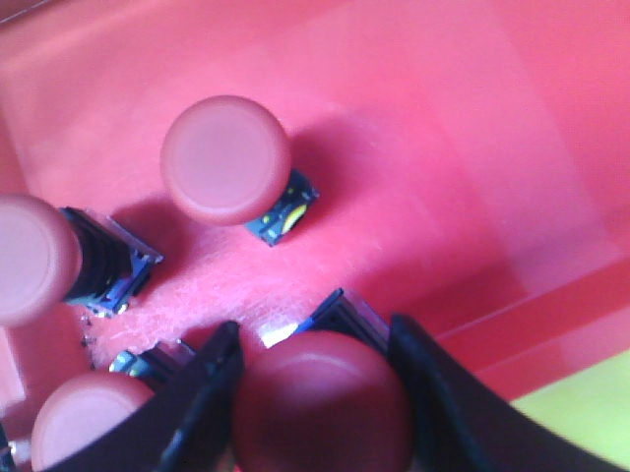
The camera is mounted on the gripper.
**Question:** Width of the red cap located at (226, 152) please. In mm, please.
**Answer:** 38 millimetres

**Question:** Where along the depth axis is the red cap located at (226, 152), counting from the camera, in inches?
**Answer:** 5.5 inches

